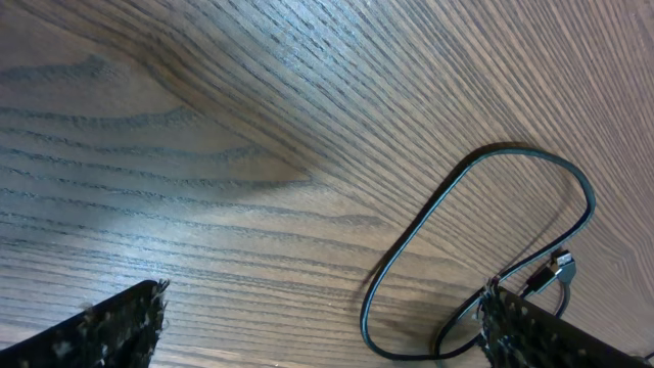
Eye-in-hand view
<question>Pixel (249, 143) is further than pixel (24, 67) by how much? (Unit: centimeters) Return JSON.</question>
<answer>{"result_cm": 3.8}</answer>
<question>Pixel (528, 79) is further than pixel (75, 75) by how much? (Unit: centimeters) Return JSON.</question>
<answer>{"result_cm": 7.1}</answer>
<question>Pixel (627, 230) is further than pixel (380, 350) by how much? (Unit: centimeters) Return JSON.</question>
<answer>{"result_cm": 5.7}</answer>
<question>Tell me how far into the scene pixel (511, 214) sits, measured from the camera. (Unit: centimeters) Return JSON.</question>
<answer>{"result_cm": 23.3}</answer>
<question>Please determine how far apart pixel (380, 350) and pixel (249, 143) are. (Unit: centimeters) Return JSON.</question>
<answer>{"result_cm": 19.9}</answer>
